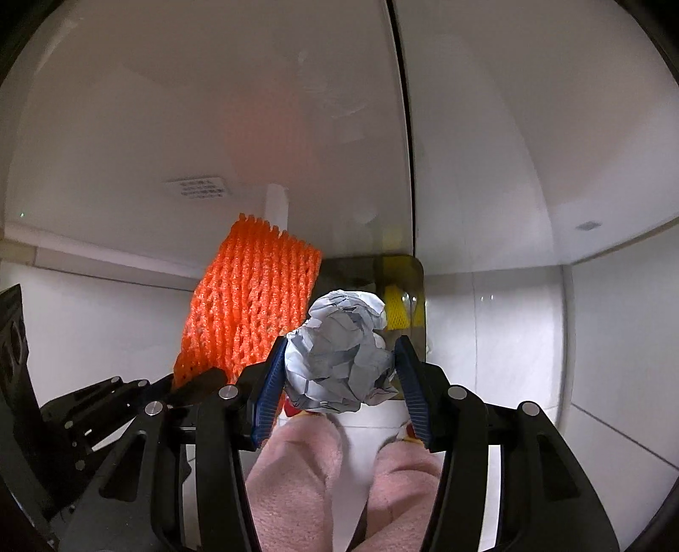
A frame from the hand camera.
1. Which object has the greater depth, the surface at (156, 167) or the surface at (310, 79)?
The surface at (156, 167)
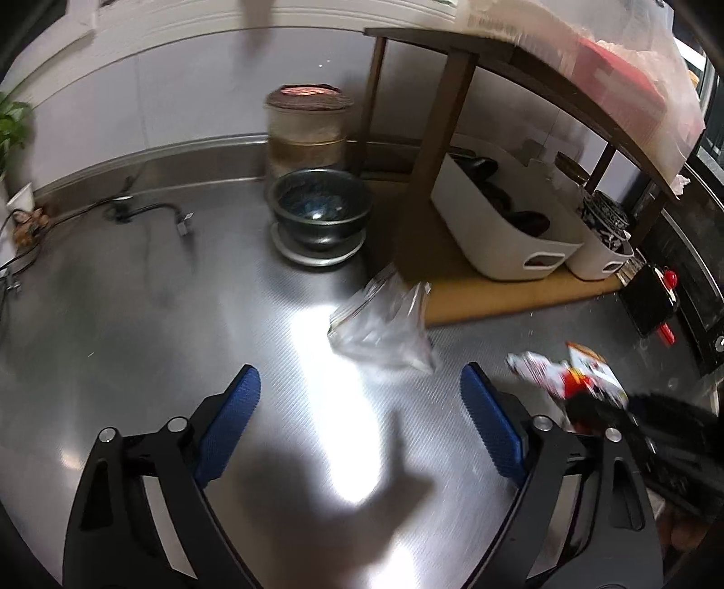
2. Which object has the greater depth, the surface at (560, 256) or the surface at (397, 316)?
The surface at (560, 256)
